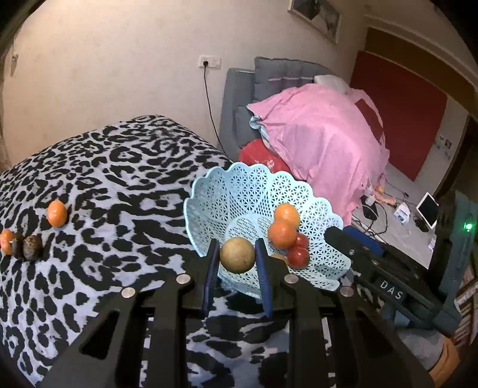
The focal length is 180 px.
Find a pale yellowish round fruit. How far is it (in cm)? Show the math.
Position in the image: (238, 255)
Edges: (237, 236), (237, 273)
Span in the image = 273 − 236 = 37 px
Real span ≈ 2.5 cm
Distance from the camera = focal length × real span / span in the image = 180 × 2.5 / 37 = 12.2 cm
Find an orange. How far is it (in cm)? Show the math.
Position in the image: (281, 233)
Edges: (272, 243), (293, 226)
Span in the image = √((293 − 272)² + (243 − 226)²) = 27 px
Real span ≈ 3.5 cm
Distance from the camera = focal length × real span / span in the image = 180 × 3.5 / 27 = 23.3 cm
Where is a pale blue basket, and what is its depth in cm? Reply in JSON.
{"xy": [236, 201], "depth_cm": 28.1}
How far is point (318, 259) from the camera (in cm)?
22.5
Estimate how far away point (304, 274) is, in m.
0.21
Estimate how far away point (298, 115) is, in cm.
106.6
